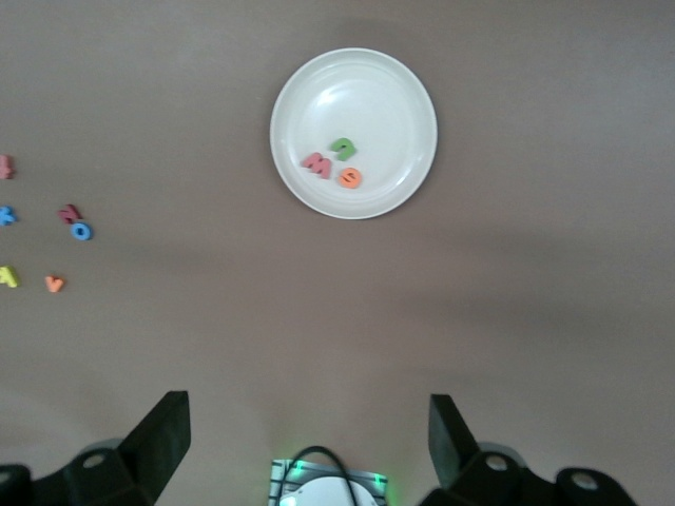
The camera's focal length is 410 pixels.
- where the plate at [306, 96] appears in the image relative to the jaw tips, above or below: Above.
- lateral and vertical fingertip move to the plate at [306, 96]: Left by 3 centimetres / up by 21 centimetres.
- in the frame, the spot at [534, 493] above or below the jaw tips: Below.
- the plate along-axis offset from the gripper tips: 35 centimetres.
